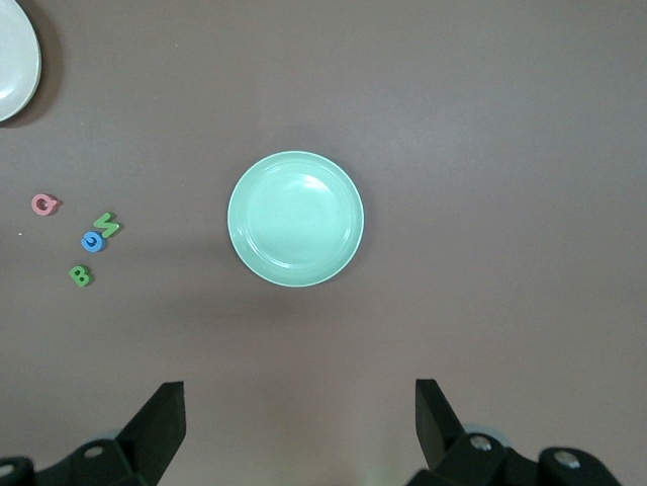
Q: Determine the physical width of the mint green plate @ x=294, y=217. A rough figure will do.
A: 8 in.
